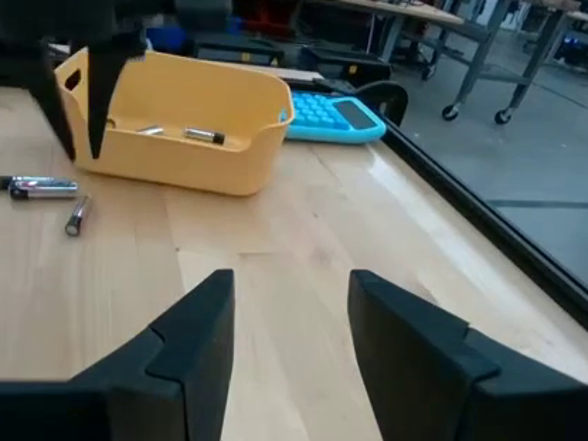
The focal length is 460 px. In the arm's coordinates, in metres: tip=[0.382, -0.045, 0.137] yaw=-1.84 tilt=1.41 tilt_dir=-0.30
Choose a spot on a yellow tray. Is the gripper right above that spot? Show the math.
Yellow tray: pixel (180, 92)
Where the gripper would land: below the picture
Gap right in the picture: about -0.075 m
Gap up in the picture: about 0.402 m
Picture right, in the arm's axes = (cos(yaw), sin(yaw)) = (cos(-1.84), sin(-1.84)) = (-0.266, -0.964)
Picture up, in the arm's axes = (-sin(yaw), cos(yaw)) = (0.964, -0.266)
Move = gap right * picture right + gap up * picture up = -0.075 * (-0.266, -0.964) + 0.402 * (0.964, -0.266) = (0.407, -0.035) m
Goal = tip + move = (0.382, -0.045) + (0.407, -0.035) = (0.789, -0.080) m
Length of the move = sqrt(0.407^2 + (-0.035)^2) = 0.409 m
Lined up (within 0.02 m)? 0.409 >= 0.02, so no
